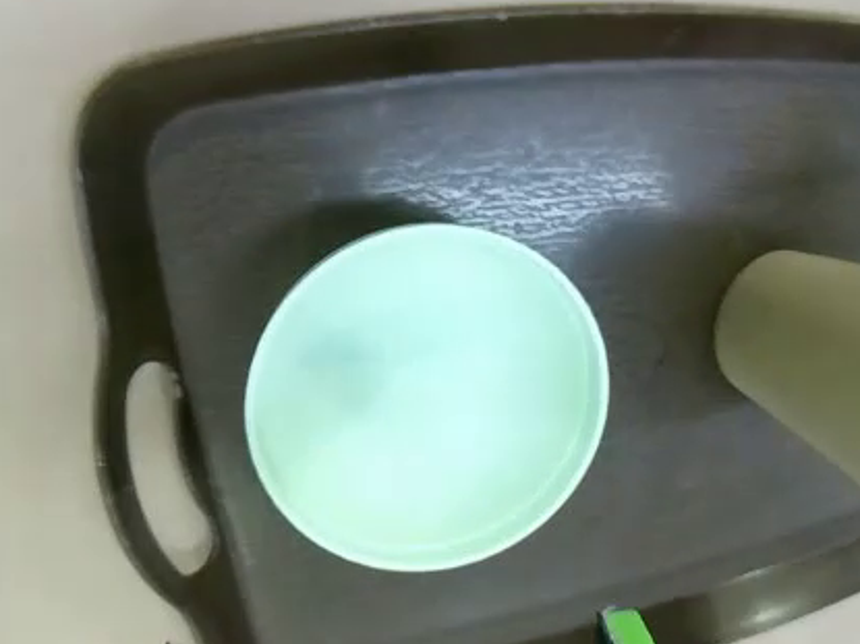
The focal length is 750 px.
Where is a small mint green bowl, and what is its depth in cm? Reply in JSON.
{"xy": [425, 396], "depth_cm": 27.8}
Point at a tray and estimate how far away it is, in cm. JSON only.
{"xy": [655, 148], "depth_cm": 27.4}
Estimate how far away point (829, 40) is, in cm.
26.2
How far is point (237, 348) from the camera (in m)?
0.263
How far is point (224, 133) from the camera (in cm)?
23.7
